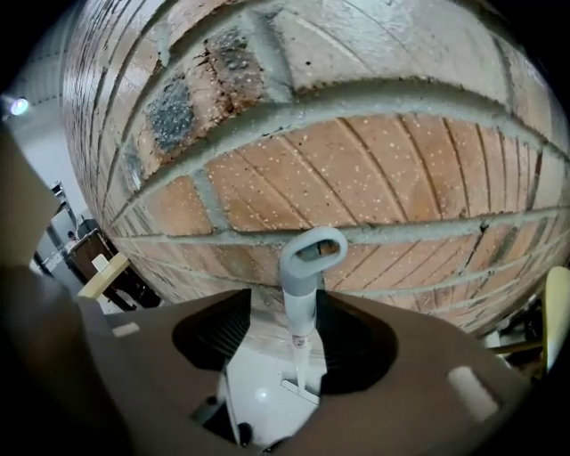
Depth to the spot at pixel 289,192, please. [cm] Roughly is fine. 6 centimetres
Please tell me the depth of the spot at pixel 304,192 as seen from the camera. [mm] 62 millimetres
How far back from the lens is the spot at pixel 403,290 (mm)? 80 millimetres
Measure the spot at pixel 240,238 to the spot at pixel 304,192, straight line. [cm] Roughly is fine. 6 centimetres
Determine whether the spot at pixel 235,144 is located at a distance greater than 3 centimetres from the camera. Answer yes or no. yes
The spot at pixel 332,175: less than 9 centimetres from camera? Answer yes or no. yes
